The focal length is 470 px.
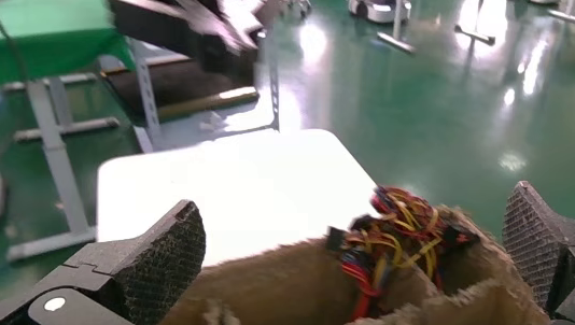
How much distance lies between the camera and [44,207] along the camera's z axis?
1989 mm

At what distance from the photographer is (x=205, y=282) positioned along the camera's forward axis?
0.449m

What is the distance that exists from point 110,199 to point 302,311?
2.128ft

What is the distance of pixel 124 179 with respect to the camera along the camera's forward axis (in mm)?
1083

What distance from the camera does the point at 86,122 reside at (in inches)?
102.57

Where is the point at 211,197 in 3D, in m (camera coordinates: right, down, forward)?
(-0.159, 0.074, 1.009)

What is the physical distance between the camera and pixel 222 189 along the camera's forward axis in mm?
1033

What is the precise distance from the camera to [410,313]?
0.430 m

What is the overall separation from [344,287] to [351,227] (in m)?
0.083

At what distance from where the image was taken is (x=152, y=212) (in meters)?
0.976

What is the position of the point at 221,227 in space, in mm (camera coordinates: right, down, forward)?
(-127, 127, 927)

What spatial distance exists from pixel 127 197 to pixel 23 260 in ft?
3.143

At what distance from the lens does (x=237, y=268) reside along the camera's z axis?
455 mm

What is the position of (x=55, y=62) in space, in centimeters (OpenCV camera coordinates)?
(-67.6, -29.2, 141.9)

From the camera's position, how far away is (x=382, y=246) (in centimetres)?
47.1
